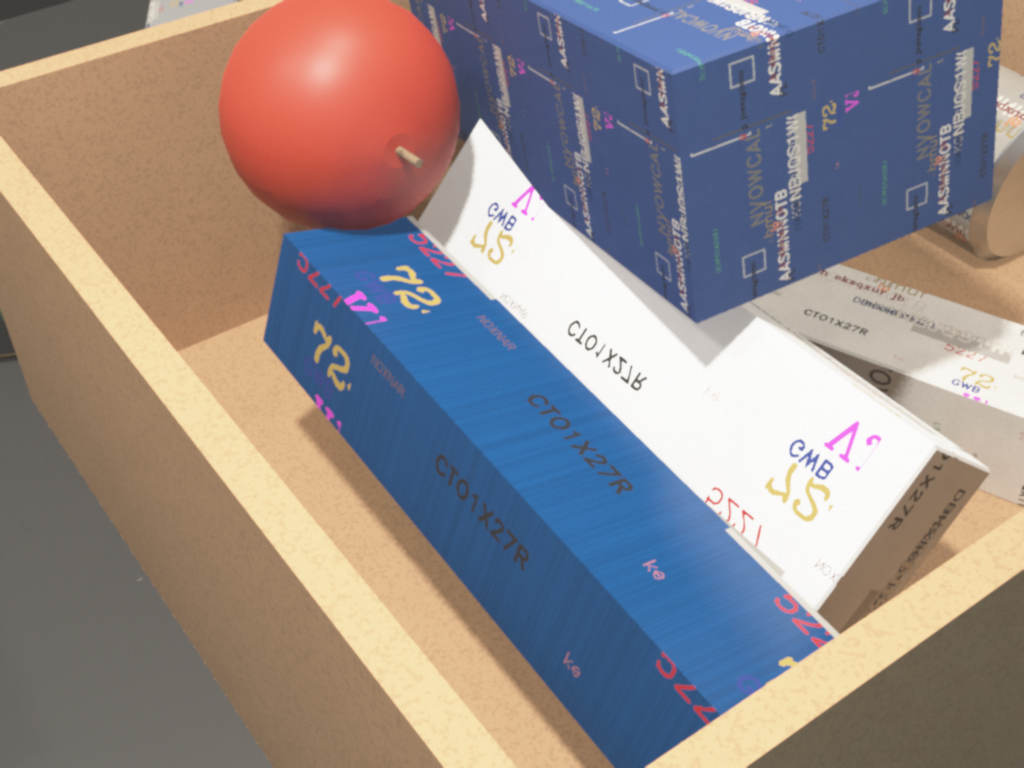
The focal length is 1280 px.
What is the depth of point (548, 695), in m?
0.353
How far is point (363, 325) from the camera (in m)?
0.341
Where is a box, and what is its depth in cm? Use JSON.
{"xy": [534, 491], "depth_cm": 30.5}
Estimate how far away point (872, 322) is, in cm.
41.7
